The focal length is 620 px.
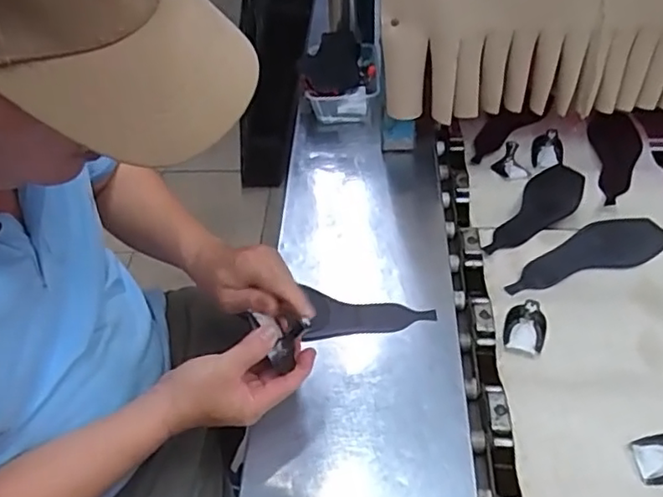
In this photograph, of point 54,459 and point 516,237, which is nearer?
point 54,459

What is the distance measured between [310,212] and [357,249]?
0.325 ft

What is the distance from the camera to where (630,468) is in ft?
2.107

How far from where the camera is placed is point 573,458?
65.4 centimetres

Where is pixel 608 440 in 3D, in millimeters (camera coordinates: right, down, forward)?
(296, 206, 664)

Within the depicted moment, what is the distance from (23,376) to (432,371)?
413 millimetres

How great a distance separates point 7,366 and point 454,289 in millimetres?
533

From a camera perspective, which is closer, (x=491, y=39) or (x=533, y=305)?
(x=533, y=305)

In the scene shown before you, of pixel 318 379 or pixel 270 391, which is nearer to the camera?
pixel 270 391

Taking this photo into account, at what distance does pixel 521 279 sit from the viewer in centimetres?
83.3

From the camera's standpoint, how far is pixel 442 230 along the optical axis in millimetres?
900

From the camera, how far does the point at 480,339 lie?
766 mm

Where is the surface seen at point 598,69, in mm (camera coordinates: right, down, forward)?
(371, -249, 864)

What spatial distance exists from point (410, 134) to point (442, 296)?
11.92 inches

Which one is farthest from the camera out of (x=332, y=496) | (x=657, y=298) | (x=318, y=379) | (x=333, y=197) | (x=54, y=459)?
(x=333, y=197)

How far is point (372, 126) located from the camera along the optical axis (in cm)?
103.7

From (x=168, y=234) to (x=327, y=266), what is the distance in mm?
224

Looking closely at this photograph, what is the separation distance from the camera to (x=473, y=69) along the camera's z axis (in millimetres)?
854

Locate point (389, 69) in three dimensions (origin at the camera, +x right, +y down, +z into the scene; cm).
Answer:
(8.3, -25.6, 88.1)

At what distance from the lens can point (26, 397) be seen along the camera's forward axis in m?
0.532

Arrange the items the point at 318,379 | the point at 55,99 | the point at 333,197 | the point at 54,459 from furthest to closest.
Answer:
the point at 333,197, the point at 318,379, the point at 54,459, the point at 55,99

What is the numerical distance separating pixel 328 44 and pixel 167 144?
30.62 inches

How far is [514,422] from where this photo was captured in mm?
680
